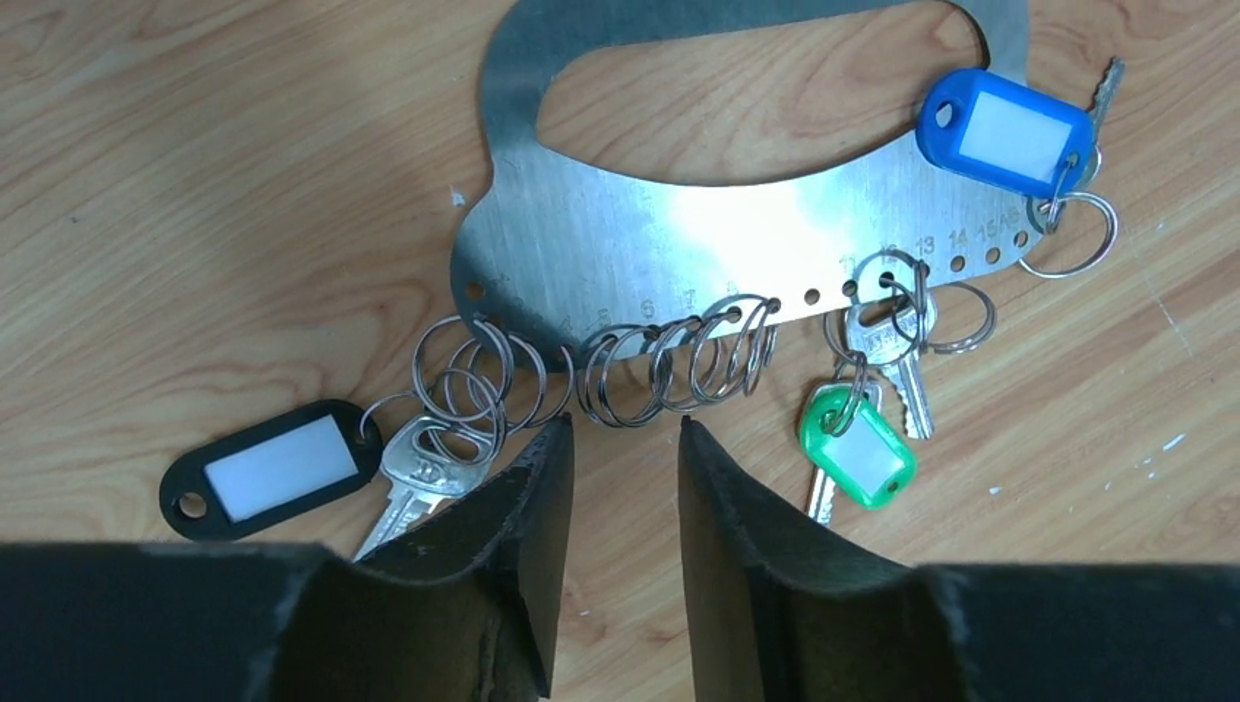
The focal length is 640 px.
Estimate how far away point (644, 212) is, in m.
0.139
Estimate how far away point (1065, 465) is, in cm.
20.5
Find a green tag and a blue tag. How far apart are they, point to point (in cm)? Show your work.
Green tag: pixel (867, 459), depth ≈ 17.6 cm
Blue tag: pixel (1005, 135), depth ≈ 14.6 cm
Difference across the image ≈ 8.3 cm
Depth difference = 17.6 - 14.6 = 3.0 cm
Straight-line distance = sqrt(difference across the image^2 + depth difference^2) = sqrt(8.3^2 + 3.0^2) = 8.8 cm
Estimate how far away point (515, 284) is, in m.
0.139
